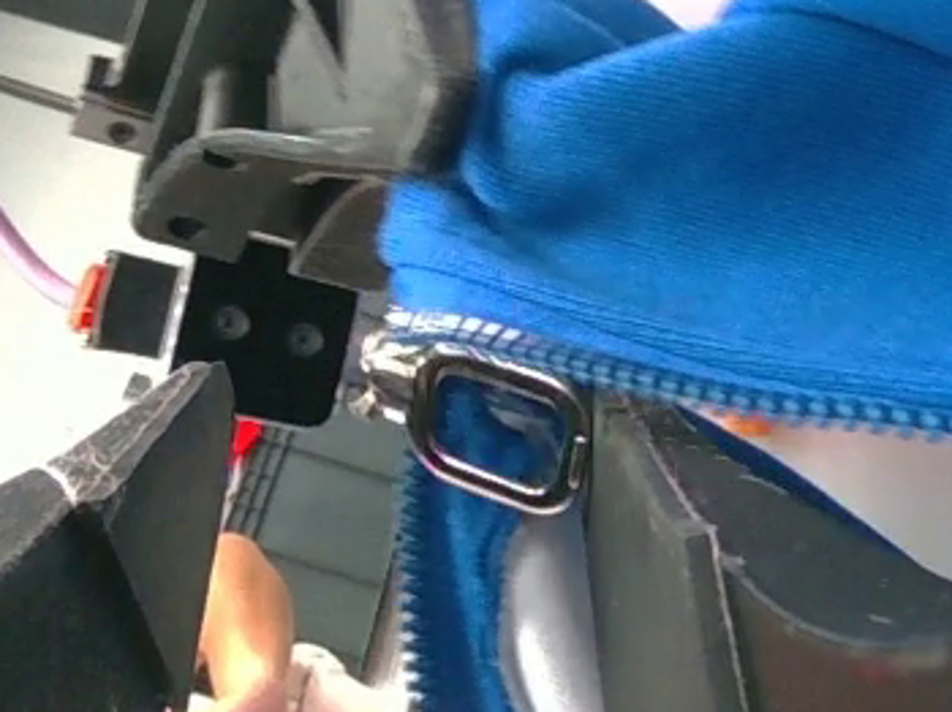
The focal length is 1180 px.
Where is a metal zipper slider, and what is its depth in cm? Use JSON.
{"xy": [412, 370], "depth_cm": 13.5}
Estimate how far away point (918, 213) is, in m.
0.12
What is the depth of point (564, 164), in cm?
12.9
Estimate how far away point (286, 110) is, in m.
0.20
